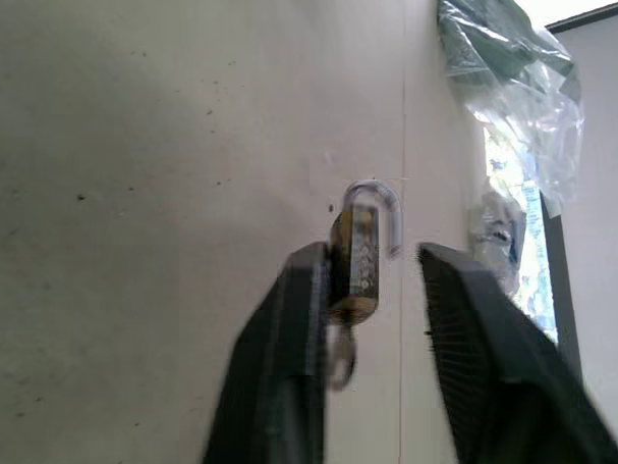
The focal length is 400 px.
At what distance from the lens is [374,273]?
90 millimetres

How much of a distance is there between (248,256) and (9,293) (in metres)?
0.065

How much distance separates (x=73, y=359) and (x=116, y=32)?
7.6 centimetres

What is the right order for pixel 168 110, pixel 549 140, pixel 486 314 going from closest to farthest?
pixel 486 314, pixel 168 110, pixel 549 140

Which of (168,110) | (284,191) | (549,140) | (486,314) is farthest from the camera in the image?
(549,140)

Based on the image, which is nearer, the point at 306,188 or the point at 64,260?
the point at 64,260

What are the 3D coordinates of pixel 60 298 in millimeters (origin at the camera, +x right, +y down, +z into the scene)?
(-48, 13, 76)

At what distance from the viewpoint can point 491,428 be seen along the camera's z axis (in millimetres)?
62

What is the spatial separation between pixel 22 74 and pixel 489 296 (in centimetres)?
9.7

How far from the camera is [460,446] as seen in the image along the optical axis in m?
0.070

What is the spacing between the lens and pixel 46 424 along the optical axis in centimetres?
7.2

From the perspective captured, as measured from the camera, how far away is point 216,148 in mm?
119

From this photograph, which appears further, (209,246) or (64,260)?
(209,246)

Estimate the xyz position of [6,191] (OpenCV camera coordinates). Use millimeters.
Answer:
(-55, -7, 70)

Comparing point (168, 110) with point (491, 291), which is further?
point (168, 110)

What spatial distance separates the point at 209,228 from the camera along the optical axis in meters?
0.112

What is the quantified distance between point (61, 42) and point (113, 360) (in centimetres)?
6.8

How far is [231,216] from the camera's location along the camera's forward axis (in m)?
0.120

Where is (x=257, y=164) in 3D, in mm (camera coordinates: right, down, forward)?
(-17, -23, 134)

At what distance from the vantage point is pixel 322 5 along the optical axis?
18.7cm

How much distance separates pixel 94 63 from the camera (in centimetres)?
8.9

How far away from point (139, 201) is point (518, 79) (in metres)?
0.442

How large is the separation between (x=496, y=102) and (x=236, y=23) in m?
0.389
